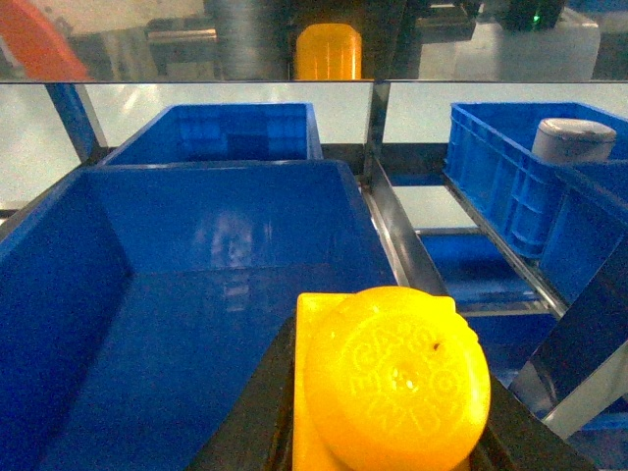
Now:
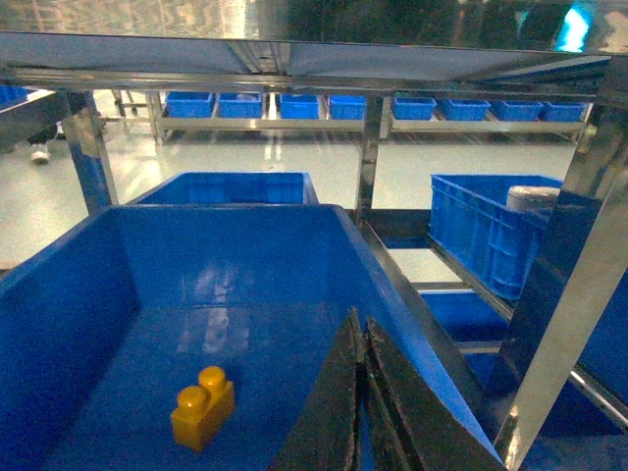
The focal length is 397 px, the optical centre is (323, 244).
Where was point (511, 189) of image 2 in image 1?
[542, 124]
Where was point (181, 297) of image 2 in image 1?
[175, 261]
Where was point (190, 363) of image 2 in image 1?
[189, 341]
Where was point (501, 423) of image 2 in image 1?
hidden
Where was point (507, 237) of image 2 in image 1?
[534, 191]
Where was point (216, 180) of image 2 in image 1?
[210, 113]
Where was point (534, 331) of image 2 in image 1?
[568, 371]
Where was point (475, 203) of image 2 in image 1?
[500, 146]
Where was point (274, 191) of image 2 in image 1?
[275, 126]
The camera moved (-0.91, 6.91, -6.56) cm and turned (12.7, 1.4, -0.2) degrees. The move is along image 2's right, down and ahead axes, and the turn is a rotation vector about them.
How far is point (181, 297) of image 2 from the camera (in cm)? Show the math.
In image 1: (175, 261)
Lens distortion: small
With the camera's turn undone = (175, 261) rotated by (-12.7, -1.4, 0.2) degrees = (158, 352)
Disparity in y = 352 - 297 = 55 px
Pixels from centre = 352 - 244 = 108 px
Depth = (focal length × move down - pixels from centre × move ahead) / disparity = (397 × 6.91 - 108 × (-6.56)) / 55 = (2743.27 - (-708.48)) / 55 = 3451.75 / 55 = 62.8 cm
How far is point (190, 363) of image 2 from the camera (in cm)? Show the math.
In image 1: (189, 341)
Lens distortion: small
With the camera's turn undone = (189, 341) rotated by (-12.7, -1.4, 0.2) degrees = (166, 442)
Disparity in y = 442 - 363 = 79 px
Pixels from centre = 442 - 244 = 198 px
Depth = (focal length × move down - pixels from centre × move ahead) / disparity = (397 × 6.91 - 198 × (-6.56)) / 79 = (2743.27 - (-1298.88)) / 79 = 4042.15 / 79 = 51.2 cm
